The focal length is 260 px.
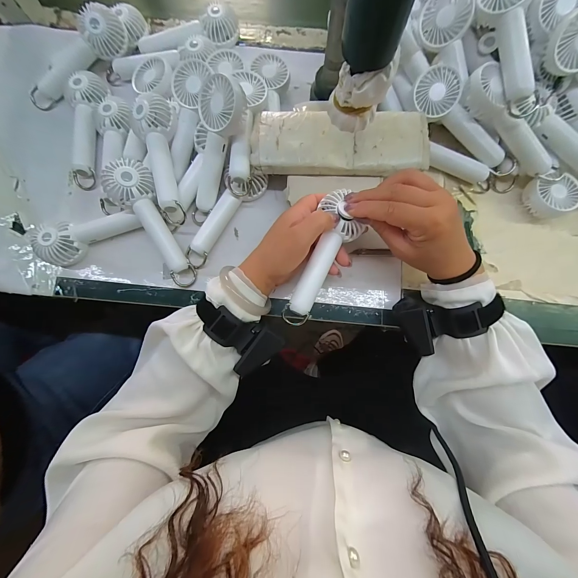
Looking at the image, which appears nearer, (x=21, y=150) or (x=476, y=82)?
(x=476, y=82)

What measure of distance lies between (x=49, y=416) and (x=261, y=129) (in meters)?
0.603

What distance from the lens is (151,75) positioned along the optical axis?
362 millimetres

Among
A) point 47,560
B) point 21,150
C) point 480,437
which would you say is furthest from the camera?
point 21,150

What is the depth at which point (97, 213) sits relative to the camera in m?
0.358

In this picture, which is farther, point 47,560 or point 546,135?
point 546,135

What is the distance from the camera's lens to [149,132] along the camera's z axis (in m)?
0.322

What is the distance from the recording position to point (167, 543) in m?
0.167

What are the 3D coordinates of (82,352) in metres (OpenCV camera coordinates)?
(-0.414, 0.127, 0.530)

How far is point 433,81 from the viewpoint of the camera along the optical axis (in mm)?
324

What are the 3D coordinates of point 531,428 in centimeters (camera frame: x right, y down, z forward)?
(25.7, 14.8, 28.1)

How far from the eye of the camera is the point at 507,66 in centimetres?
30.0

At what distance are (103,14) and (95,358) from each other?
1.866 feet

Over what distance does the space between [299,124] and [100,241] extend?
11.81 inches

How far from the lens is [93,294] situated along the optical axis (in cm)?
34.9

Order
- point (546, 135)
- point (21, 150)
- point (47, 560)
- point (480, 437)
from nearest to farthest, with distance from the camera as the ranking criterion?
point (47, 560) → point (480, 437) → point (546, 135) → point (21, 150)

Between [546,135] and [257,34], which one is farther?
[257,34]

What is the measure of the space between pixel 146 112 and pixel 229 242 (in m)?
0.179

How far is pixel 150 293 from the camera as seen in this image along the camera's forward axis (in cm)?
34.5

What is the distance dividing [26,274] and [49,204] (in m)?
0.101

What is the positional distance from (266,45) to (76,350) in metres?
0.638

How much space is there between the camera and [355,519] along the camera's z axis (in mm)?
195

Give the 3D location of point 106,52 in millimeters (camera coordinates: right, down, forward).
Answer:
(-258, -334, 374)
